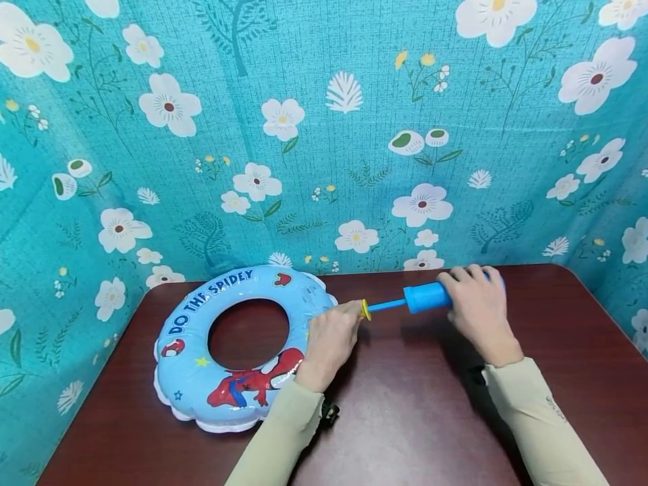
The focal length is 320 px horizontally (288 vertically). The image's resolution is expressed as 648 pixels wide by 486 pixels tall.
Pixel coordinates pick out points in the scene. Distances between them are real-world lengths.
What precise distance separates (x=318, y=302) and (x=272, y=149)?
329 millimetres

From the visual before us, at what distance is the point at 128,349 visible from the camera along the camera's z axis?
66.6 cm

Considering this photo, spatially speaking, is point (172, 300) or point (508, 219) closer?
point (508, 219)

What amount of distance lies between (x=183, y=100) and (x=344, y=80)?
0.253 metres

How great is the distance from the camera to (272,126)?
526mm

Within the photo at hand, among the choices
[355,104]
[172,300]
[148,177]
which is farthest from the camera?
[172,300]

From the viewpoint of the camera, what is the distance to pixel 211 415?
498 millimetres

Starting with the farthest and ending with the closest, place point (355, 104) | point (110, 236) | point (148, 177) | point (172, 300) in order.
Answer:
point (172, 300) > point (110, 236) > point (148, 177) > point (355, 104)

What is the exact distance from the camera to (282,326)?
63.5cm

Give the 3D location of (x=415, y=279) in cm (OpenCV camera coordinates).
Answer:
(22.5, 10.0, 78.0)

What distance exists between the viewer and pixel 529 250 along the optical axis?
0.708 meters

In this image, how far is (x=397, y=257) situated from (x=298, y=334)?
305 millimetres

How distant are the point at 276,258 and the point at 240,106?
0.374 m

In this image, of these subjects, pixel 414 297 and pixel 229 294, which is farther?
pixel 229 294

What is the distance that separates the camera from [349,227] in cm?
68.1

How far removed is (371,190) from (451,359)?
0.378m

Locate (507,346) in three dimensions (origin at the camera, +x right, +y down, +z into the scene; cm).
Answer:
(25.3, 15.7, 43.4)

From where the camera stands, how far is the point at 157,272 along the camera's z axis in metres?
0.788

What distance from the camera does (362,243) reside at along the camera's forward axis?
0.711 meters

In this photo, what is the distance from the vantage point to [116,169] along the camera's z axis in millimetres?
592

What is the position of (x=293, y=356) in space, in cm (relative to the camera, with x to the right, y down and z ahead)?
(-5.3, 21.5, 54.7)

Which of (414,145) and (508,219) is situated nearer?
(414,145)

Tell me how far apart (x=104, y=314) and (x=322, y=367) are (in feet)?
1.471
